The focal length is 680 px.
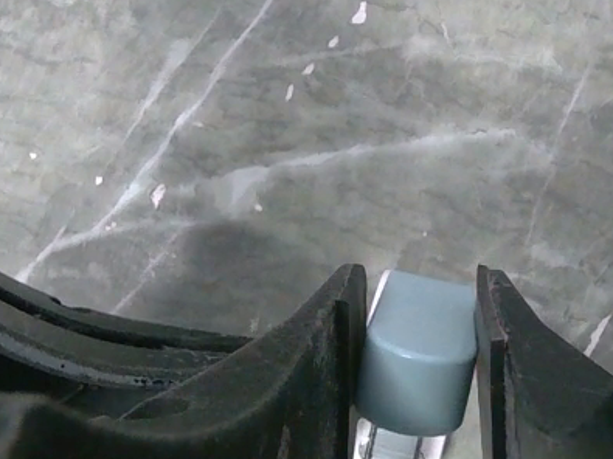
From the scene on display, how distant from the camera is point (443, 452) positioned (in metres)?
0.201

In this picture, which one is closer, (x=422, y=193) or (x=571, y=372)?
(x=571, y=372)

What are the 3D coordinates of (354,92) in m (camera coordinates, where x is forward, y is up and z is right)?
(0.194, 0.040, 0.014)

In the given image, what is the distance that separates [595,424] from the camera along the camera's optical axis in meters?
0.037

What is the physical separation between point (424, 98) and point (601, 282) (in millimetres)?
73

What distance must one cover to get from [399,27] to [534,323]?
4.35 inches

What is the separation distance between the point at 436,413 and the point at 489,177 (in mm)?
82

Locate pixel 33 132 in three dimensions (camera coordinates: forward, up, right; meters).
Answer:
(0.229, 0.030, -0.083)

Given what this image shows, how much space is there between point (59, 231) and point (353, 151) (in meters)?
0.098

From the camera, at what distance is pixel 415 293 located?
140 mm

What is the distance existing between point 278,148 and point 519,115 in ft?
0.233

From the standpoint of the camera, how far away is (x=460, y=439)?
19.9 cm

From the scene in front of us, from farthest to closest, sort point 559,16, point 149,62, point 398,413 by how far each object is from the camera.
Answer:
point 149,62
point 559,16
point 398,413

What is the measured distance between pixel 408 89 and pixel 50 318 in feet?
0.346

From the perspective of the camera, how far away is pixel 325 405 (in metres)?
0.095

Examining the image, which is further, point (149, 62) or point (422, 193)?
point (149, 62)

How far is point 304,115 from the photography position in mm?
200

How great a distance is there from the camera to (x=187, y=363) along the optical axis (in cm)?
15.3

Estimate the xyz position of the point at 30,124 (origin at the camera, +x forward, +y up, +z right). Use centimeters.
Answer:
(23.0, 3.3, -8.4)

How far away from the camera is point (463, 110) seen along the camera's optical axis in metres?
0.185

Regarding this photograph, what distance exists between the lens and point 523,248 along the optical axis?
0.184m

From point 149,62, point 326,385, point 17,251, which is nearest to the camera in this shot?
point 326,385

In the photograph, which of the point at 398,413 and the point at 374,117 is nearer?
the point at 398,413
